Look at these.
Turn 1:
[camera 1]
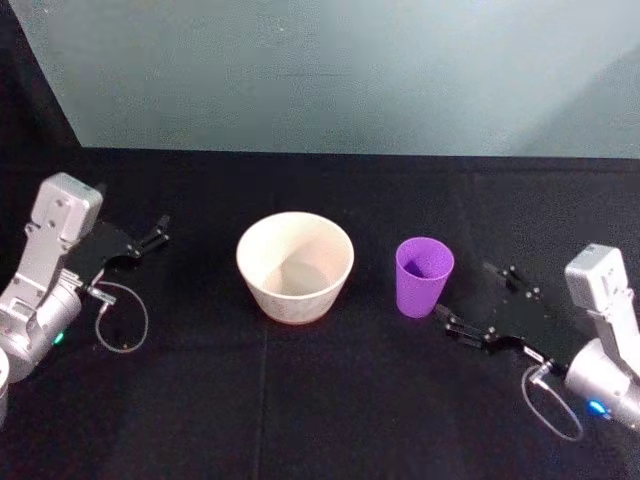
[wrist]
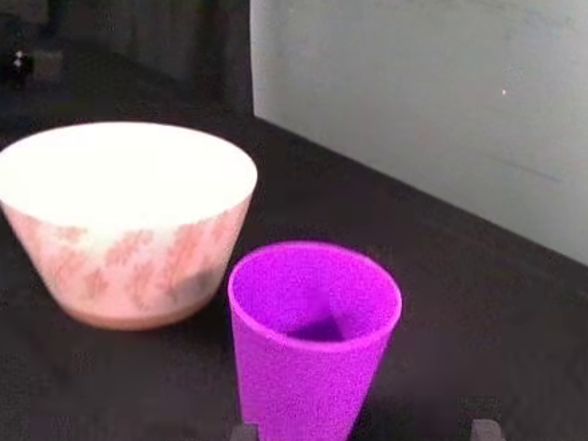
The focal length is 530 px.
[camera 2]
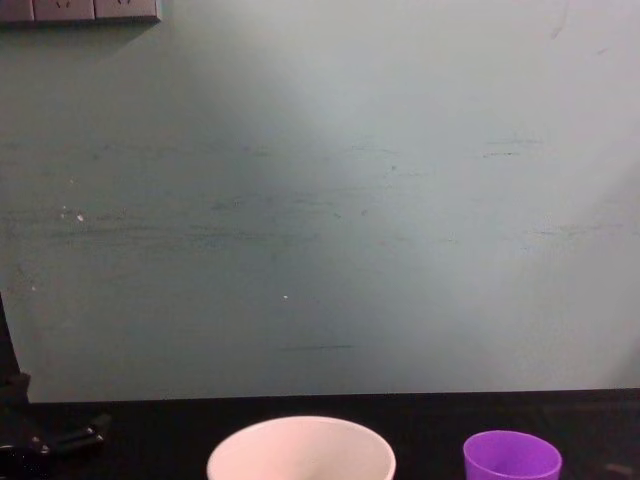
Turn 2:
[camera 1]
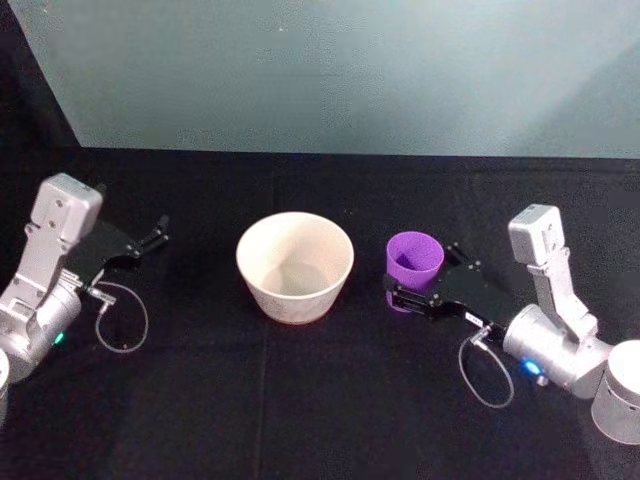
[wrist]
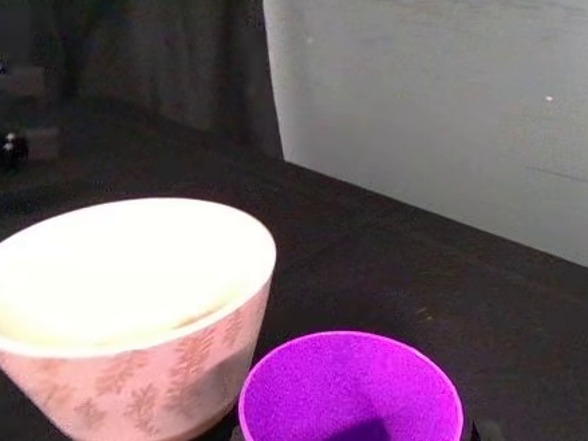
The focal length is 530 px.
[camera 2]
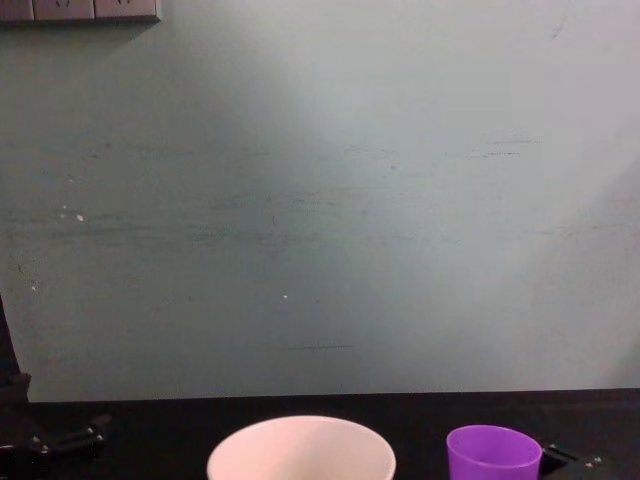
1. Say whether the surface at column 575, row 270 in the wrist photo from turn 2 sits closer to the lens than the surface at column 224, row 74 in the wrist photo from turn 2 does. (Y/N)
Y
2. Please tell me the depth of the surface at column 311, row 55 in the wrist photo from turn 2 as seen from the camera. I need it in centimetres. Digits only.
89.2
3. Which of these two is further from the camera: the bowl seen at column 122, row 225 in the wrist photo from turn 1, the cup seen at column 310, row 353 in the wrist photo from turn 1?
bowl
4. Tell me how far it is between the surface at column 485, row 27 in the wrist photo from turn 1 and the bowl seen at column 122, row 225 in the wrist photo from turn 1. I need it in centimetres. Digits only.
62.3
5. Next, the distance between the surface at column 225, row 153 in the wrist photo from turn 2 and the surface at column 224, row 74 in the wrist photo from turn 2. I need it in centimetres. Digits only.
34.2
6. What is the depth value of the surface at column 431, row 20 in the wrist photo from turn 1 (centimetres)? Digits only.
74.7
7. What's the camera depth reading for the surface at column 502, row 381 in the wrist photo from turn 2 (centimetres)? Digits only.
27.5
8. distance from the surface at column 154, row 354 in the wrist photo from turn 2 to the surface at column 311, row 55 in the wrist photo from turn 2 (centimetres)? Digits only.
77.6
